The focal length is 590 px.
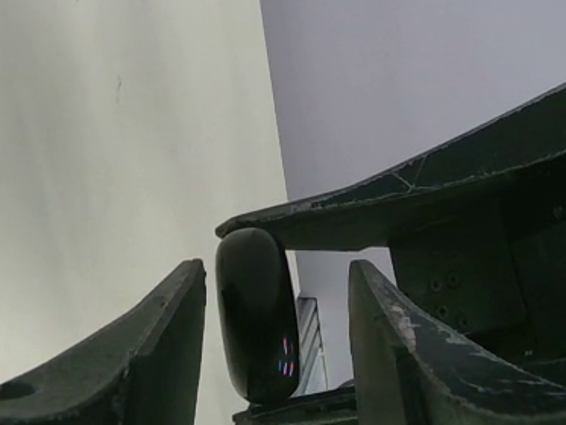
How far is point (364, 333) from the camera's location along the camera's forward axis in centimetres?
11.2

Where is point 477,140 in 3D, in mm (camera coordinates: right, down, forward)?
(58, -22, 176)

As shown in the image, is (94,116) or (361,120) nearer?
(94,116)

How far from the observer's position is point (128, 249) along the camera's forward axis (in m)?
0.356

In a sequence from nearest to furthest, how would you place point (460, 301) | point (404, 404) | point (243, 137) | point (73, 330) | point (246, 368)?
point (404, 404) < point (246, 368) < point (460, 301) < point (73, 330) < point (243, 137)

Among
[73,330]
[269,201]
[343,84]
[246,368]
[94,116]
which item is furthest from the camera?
[343,84]

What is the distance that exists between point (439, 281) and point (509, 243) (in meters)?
0.030

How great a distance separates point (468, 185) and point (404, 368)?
0.343 ft

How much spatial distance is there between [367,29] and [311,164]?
0.622ft

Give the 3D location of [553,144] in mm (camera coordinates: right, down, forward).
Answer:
(77, -19, 167)

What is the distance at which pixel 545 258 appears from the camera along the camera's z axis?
18.0 centimetres

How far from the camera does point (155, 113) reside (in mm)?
400

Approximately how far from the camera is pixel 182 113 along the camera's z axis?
447 millimetres

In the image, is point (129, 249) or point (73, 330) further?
point (129, 249)

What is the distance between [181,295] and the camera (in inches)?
4.55

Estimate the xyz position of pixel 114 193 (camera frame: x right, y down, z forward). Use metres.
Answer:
(-0.098, -0.011, 0.343)

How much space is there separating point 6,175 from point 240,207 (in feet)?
1.054

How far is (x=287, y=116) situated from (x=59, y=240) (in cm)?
52.3

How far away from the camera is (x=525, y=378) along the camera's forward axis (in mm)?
77

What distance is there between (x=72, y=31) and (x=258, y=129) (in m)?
0.341

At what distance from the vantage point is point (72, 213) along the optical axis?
0.302 m

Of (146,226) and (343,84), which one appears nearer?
(146,226)

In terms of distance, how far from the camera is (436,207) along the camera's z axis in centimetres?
18.9
